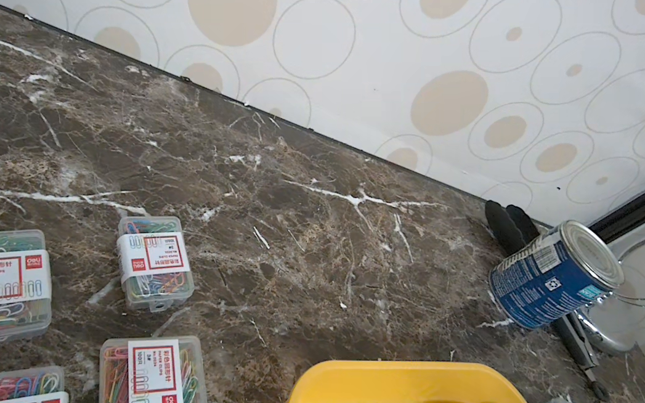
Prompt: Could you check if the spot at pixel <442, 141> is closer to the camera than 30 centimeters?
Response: no

